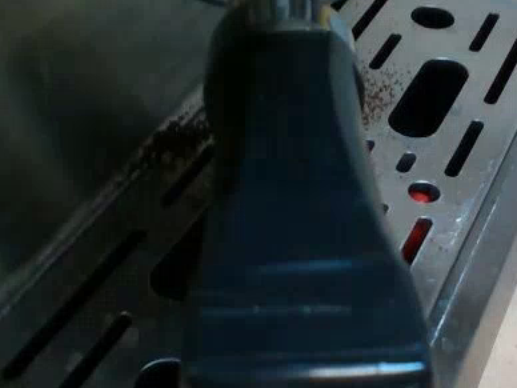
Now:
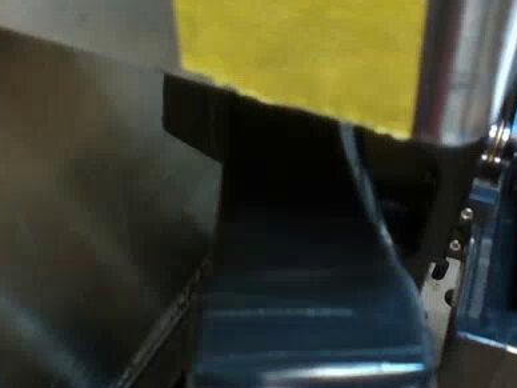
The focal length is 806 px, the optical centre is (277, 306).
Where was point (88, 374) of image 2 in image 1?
[0, 238]
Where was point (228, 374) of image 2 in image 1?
moved
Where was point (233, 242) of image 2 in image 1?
moved
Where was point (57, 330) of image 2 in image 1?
out of view
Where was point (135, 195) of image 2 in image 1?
[55, 33]
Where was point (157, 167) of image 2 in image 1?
[84, 5]
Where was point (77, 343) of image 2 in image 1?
out of view
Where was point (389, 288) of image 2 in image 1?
moved
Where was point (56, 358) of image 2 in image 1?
out of view
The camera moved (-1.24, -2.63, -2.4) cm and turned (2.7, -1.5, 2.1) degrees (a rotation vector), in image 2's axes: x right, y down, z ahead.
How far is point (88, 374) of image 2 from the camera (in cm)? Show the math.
Same point in image 1: (0, 238)
Lens distortion: small
Corrected for the turn = (0, 238) rotated by (-2.7, 1.5, -2.1) degrees = (22, 286)
Parallax in y = 286 - 374 = -88 px
Pixels from centre = 286 - 306 = -20 px
Depth = (focal length · move down - pixels from centre · move ahead) / parallax = (806 · (-2.63) - (-20) · (-2.4)) / (-88) = (-2119.78 - 48) / (-88) = -2167.78 / (-88) = 24.6 cm
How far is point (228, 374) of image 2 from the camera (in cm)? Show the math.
Same point in image 1: it moved, so can't triangulate
Estimated depth ≈ 7.7 cm
